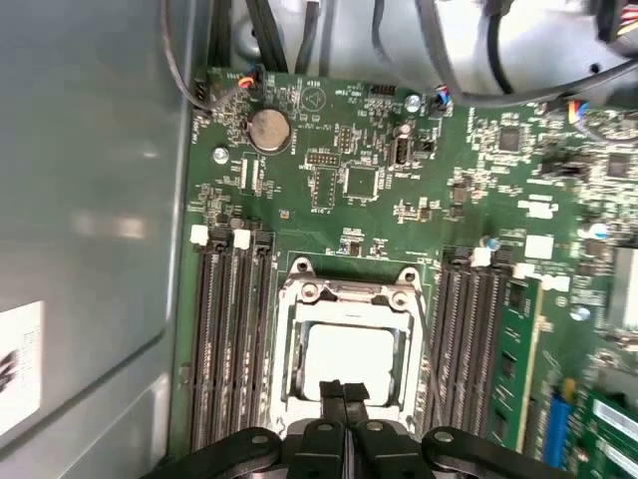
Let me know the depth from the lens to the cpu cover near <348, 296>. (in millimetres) 200 millimetres
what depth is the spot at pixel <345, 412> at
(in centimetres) 13.0 centimetres
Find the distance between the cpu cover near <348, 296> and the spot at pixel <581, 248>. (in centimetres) 12.6 centimetres
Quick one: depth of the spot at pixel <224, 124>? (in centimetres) 20.0 centimetres
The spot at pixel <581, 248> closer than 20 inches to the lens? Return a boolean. true
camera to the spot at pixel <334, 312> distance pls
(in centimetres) 19.9 centimetres
